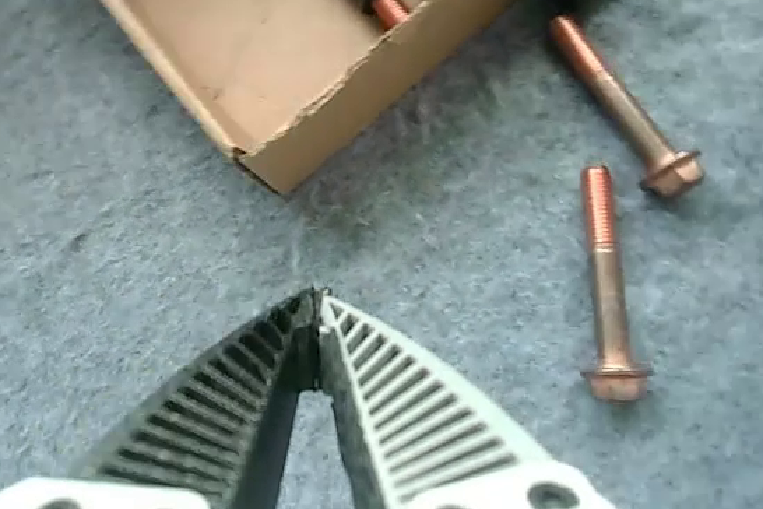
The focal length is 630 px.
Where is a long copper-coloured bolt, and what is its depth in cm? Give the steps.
Location: (604, 278)
Edge pixels: (613, 186), (616, 400)
Span in pixels = √((616 − 613)² + (400 − 186)²) = 214 px
Actual span ≈ 6.9 cm
Depth = focal length × actual span / span in pixels = 630 × 6.9 / 214 = 20.3 cm
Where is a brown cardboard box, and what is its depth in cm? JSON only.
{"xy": [371, 83], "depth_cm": 20.1}
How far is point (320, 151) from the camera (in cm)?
22.1
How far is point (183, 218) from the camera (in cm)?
24.1
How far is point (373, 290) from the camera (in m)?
0.220
